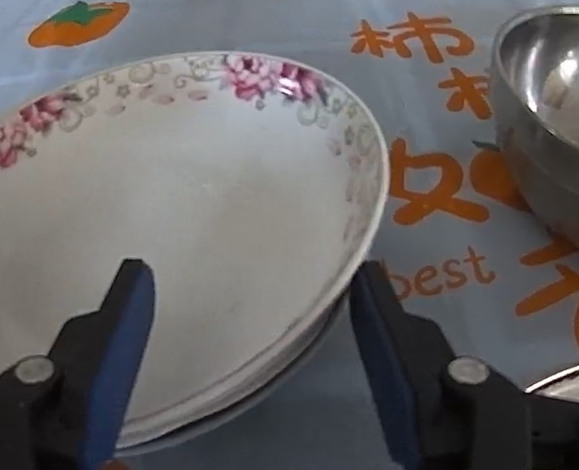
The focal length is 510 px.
Question: camera to point (406, 62) distance pls
[1] 27.7 cm
[2] 17.2 cm
Answer: 1

Question: Tell me the distance between point (279, 170) and point (304, 320).
[1] 3.0 cm
[2] 5.1 cm
[3] 8.6 cm
[4] 14.7 cm
Answer: 3

Question: between point (137, 342) and point (511, 346) which is further from camera
[1] point (511, 346)
[2] point (137, 342)
Answer: 1

Question: Calculate the distance from point (137, 342) to point (472, 133).
[1] 18.9 cm
[2] 41.2 cm
Answer: 1

Question: How far back from point (279, 170) is point (472, 133) along the optical axis?
[1] 7.7 cm
[2] 4.4 cm
[3] 13.6 cm
Answer: 2

Question: Which lies at the greater depth: point (376, 28) or point (304, 320)?
[1] point (304, 320)
[2] point (376, 28)
Answer: 2

